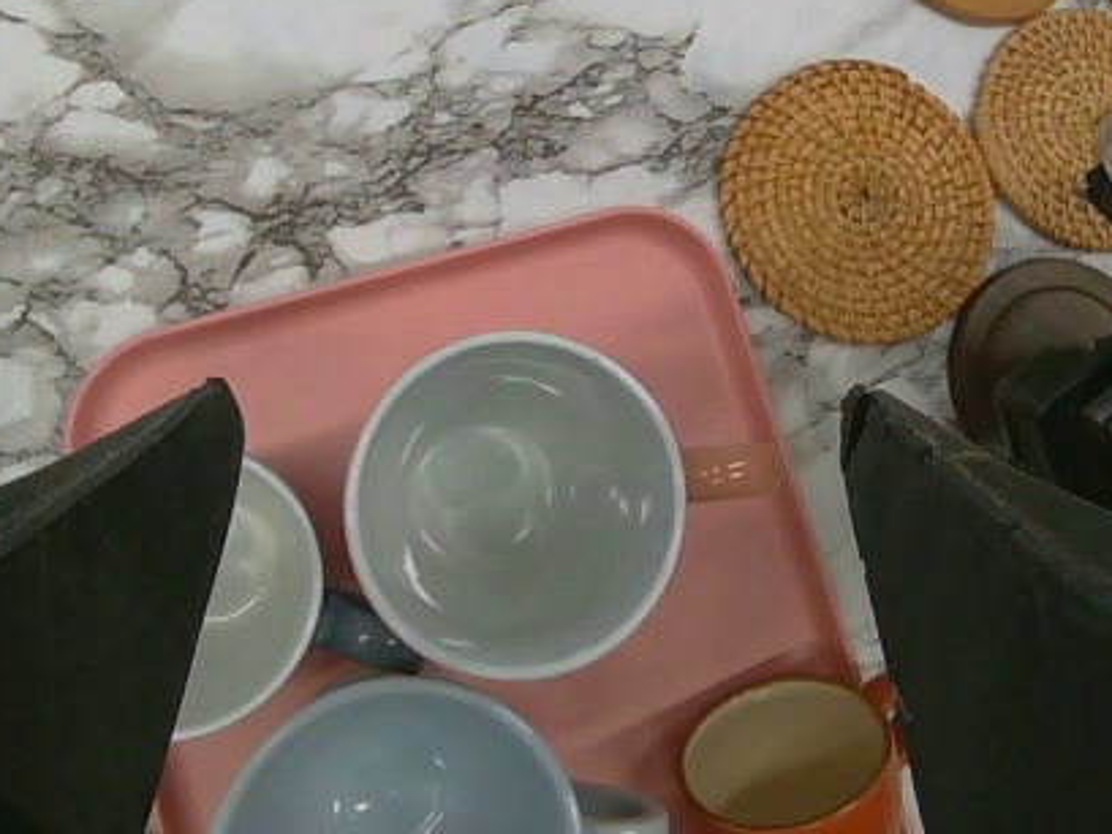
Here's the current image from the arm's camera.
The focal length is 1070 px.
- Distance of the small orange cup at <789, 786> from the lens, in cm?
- About 31.7 centimeters from the camera.
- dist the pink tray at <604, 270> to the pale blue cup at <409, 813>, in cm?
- About 18.0 centimeters, straight-line.
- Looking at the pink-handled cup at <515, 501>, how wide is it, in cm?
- About 8.1 centimeters, judging by the image.
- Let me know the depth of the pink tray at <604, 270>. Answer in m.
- Estimated at 0.371 meters.
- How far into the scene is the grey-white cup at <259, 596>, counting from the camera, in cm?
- Roughly 27.8 centimeters from the viewpoint.
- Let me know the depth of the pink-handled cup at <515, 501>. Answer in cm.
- Around 31.4 centimeters.
